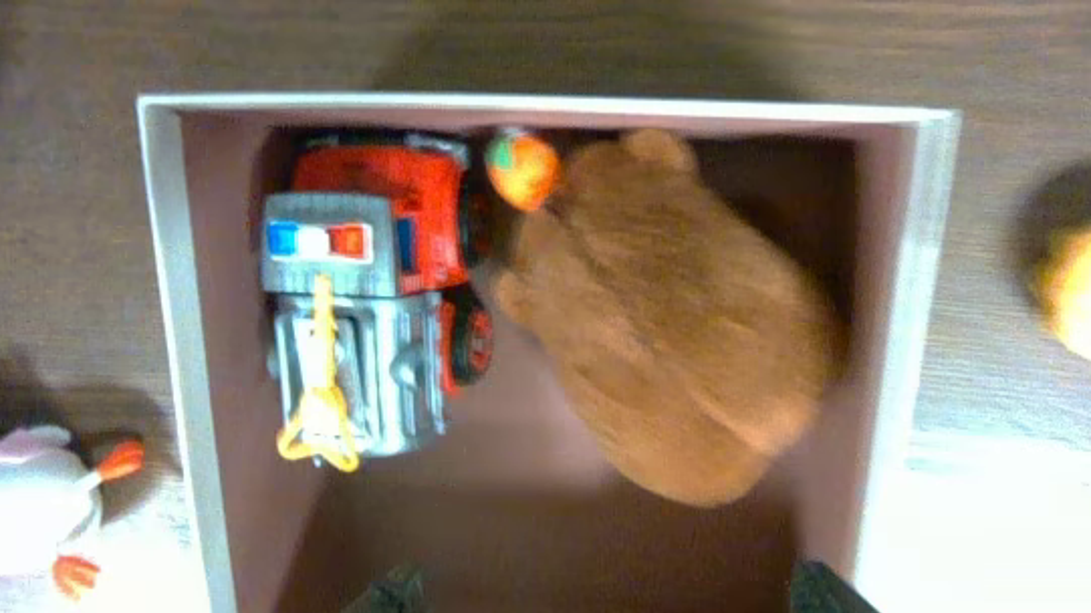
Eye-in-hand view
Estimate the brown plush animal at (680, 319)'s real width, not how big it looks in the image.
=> 9.5 centimetres.
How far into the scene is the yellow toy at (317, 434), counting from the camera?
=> 19.6 centimetres.
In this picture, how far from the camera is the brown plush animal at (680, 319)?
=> 17.1 centimetres.
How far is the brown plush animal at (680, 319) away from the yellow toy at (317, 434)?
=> 11.3 centimetres.
